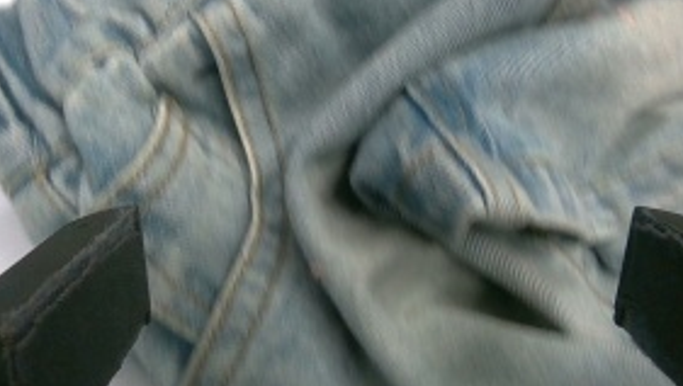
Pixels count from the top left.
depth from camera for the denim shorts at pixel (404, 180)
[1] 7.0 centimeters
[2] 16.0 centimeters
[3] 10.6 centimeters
2
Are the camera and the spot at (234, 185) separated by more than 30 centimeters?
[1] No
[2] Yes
1
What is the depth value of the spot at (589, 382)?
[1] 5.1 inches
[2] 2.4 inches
1
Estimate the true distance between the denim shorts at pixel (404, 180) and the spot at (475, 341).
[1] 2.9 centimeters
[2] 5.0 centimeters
2
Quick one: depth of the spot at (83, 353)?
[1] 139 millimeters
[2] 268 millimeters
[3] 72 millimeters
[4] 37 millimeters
3
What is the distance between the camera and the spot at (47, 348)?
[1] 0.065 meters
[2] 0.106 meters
1
